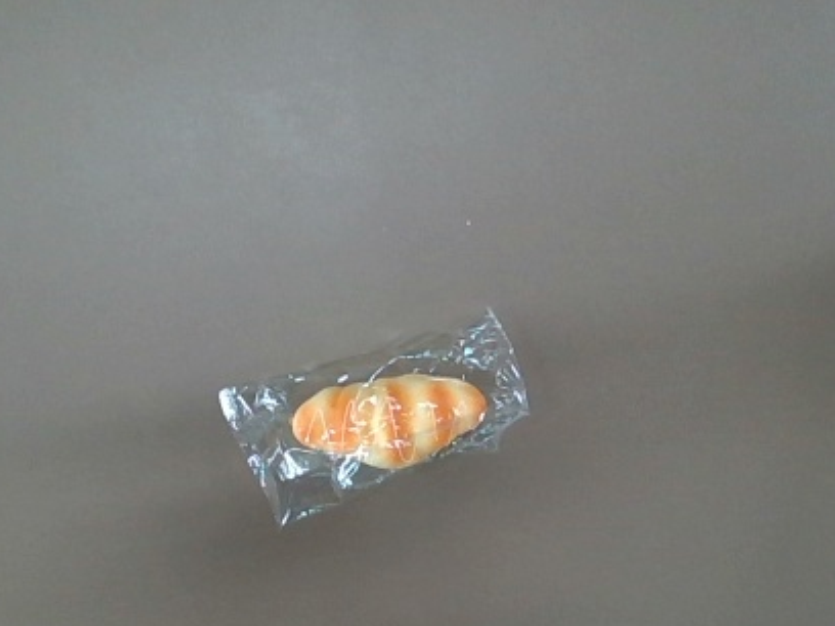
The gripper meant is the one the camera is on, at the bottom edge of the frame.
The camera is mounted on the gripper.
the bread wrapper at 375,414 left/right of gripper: right
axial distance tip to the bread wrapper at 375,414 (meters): 0.368
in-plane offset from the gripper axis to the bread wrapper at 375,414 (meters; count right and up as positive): [0.038, -0.041]
